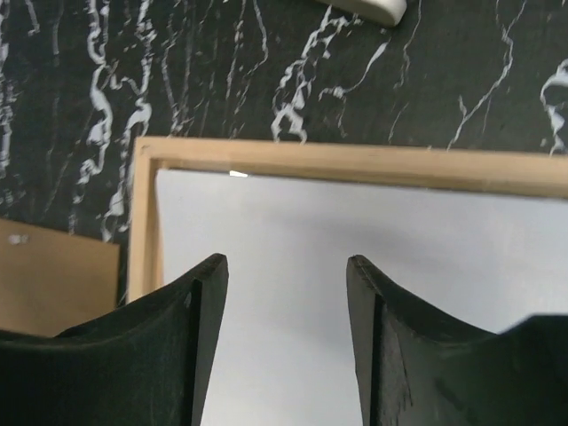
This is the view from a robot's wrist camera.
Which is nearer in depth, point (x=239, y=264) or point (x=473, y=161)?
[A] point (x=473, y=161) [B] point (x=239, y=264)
A
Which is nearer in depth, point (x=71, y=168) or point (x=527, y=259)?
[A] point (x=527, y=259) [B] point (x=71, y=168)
A
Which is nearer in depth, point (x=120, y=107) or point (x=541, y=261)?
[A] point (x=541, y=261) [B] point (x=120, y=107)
A
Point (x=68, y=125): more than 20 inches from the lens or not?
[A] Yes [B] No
B
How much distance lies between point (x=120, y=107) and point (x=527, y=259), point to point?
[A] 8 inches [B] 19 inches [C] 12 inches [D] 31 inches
C
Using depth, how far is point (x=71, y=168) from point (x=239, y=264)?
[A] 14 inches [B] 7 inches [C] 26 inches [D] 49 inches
B
